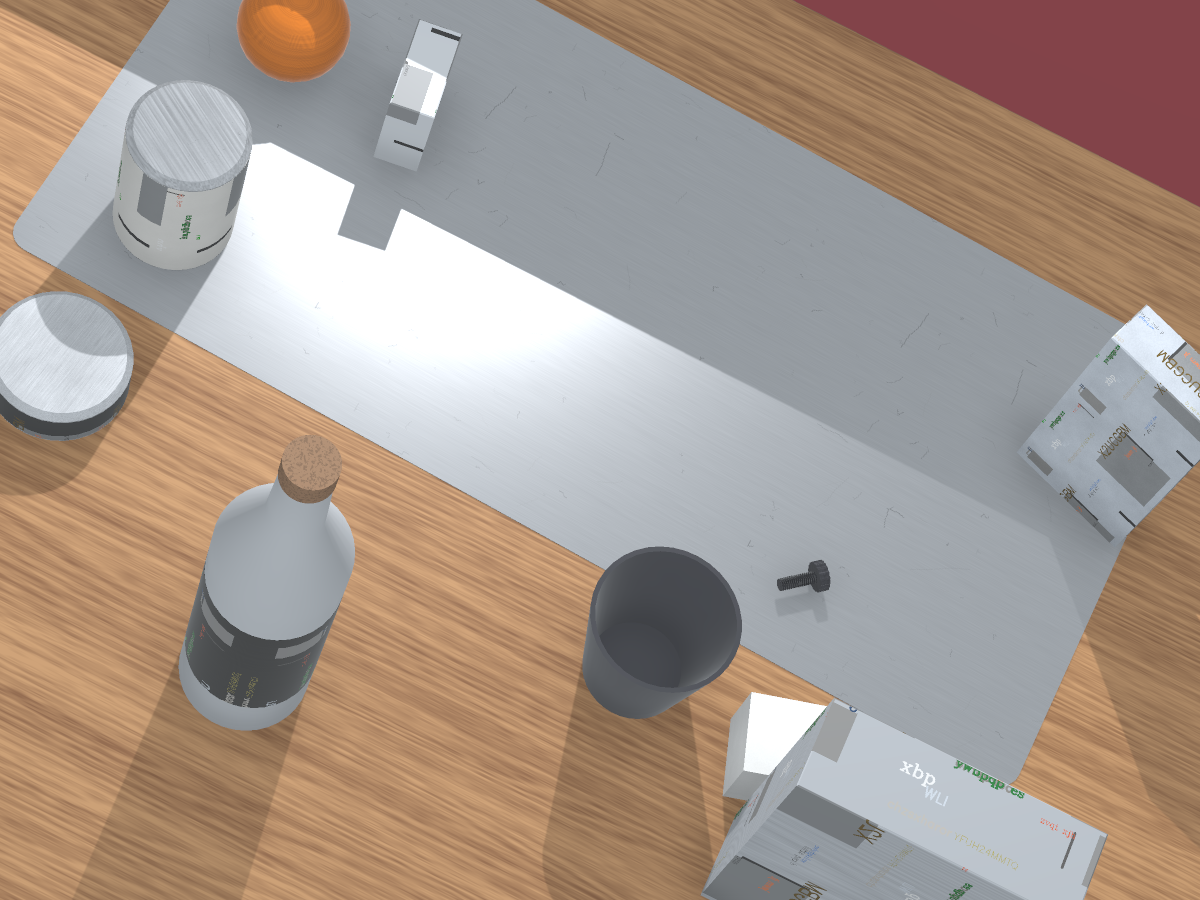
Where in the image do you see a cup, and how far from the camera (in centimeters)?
[658, 631], 188.7 centimeters

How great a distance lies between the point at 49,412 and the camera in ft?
5.995

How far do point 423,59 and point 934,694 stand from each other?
49.9cm

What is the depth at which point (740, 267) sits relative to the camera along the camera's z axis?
78.94 inches

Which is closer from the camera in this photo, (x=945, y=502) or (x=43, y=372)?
(x=43, y=372)

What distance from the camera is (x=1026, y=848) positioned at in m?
1.656

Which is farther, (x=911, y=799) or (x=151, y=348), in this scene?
(x=151, y=348)

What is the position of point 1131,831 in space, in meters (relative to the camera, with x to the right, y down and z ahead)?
(0.322, 0.231, 1.905)

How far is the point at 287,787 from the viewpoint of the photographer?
1.803m

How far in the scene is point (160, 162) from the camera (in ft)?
5.979

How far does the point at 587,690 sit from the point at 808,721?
13.4 cm

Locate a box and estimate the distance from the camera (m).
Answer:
(1123,427), 1.891 m

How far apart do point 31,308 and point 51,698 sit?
23.3cm

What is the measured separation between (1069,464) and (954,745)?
19.5 centimetres

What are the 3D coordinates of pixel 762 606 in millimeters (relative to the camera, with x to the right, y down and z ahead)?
(99, 95, 1912)

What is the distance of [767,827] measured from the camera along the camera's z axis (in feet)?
5.595

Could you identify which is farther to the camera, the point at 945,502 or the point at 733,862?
the point at 945,502

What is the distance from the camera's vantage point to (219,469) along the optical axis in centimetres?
187.3

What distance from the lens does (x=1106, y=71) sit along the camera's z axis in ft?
7.679
